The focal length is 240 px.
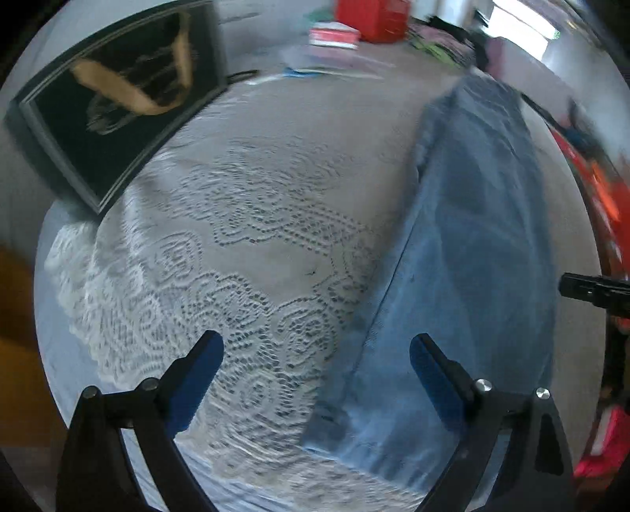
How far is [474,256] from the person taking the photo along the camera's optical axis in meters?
0.17

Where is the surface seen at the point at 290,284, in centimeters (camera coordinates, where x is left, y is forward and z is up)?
(1.6, 15.4, -1.2)

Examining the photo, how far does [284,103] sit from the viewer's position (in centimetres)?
25.6

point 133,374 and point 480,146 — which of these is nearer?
point 133,374

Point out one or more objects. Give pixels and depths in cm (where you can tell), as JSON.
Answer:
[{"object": "long light-blue garment", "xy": [472, 252], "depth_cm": 17.0}, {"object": "red box", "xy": [370, 17]}, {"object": "black gift bag", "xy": [117, 117]}]

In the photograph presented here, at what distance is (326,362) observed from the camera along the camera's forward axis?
0.441 feet

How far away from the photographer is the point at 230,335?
139 millimetres

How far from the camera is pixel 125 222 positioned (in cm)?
17.0

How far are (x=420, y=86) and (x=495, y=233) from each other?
0.34 metres

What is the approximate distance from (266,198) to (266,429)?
0.537 ft

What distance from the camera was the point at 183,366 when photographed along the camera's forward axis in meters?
0.07

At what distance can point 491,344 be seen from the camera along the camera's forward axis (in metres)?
0.14

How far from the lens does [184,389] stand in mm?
64

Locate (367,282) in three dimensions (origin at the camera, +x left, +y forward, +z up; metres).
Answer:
(-0.034, 0.156, -0.011)

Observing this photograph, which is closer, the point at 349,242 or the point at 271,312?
the point at 271,312

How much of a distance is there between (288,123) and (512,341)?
0.30 metres

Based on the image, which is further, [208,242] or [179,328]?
[208,242]

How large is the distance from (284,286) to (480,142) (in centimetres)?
33.1
